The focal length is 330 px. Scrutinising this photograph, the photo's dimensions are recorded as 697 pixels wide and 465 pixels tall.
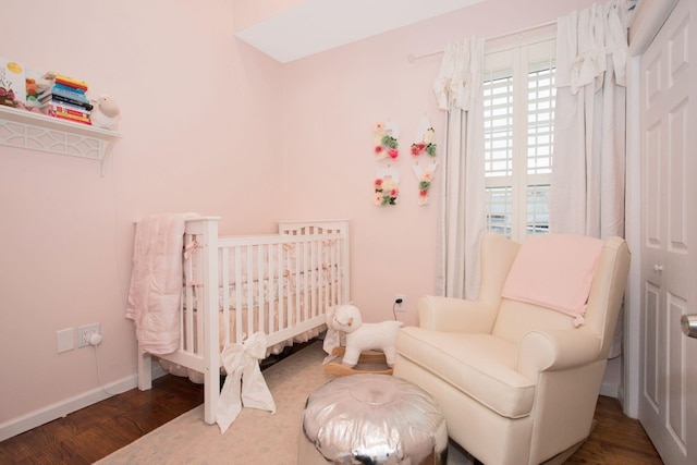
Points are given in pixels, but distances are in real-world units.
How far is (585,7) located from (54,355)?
3.45m

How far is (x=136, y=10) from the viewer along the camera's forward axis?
76.2 inches

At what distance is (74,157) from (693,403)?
282cm

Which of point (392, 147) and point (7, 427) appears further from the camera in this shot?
point (392, 147)

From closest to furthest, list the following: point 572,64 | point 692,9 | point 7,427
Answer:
point 692,9, point 7,427, point 572,64

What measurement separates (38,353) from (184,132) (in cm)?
147

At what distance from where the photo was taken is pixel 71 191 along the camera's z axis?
1.69 m

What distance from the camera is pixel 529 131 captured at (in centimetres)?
207

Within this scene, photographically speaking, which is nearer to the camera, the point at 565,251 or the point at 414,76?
the point at 565,251

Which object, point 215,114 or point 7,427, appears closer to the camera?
point 7,427

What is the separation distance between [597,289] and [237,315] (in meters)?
1.64

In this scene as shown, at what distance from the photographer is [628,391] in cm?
168

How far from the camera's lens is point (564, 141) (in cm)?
190

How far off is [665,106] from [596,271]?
2.43 feet

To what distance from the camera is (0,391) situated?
4.82 ft

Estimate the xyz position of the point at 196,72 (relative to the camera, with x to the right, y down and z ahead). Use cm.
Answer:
(-107, -113, 230)

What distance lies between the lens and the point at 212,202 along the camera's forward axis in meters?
2.42

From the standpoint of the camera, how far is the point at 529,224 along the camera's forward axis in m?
2.08

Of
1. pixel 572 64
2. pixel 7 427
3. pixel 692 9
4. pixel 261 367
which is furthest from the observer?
pixel 261 367

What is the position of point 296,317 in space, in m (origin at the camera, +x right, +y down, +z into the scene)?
(-0.33, 0.55, 2.11)

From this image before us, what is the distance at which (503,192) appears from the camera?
7.11ft

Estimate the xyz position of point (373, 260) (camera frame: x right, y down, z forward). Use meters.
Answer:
(0.20, 0.23, 2.63)

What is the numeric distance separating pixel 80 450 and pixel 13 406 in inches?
17.0
